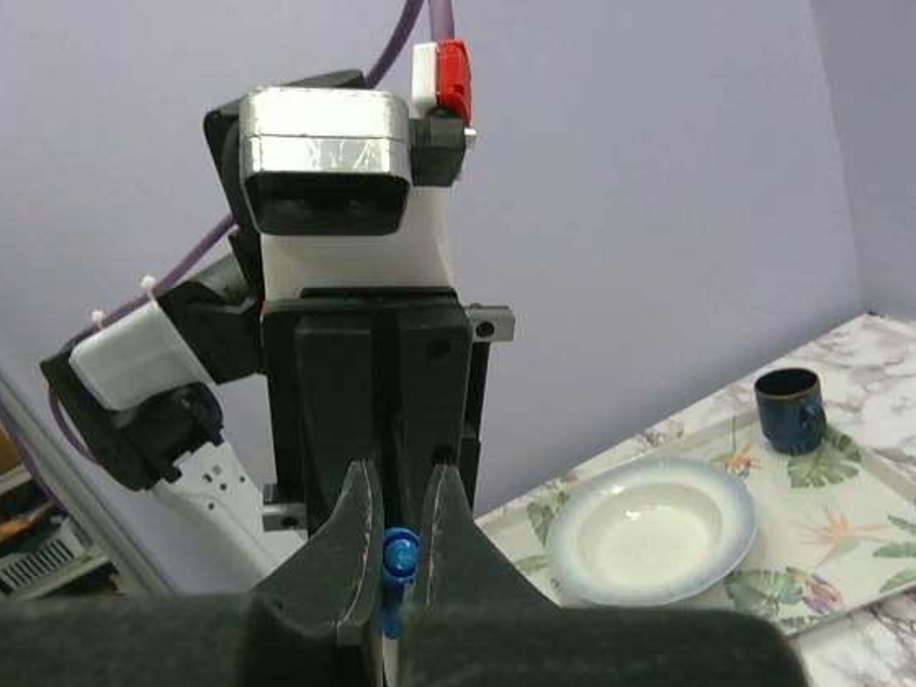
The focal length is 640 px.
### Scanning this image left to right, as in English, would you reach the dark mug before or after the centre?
after

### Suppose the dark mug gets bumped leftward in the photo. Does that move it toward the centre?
yes

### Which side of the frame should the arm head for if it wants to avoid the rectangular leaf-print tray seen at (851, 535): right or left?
left

